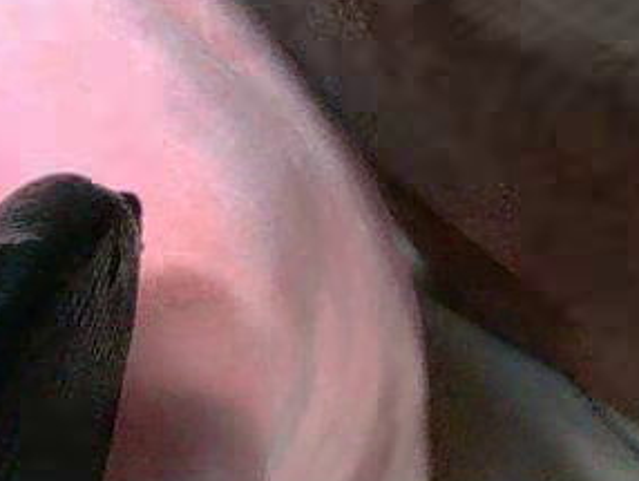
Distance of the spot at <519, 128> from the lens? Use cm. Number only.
19.0
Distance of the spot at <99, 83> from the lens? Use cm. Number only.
13.6
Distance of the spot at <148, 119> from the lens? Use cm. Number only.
13.1
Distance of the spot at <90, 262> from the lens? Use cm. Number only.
8.6
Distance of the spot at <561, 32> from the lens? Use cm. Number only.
15.2
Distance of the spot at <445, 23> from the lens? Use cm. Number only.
17.9
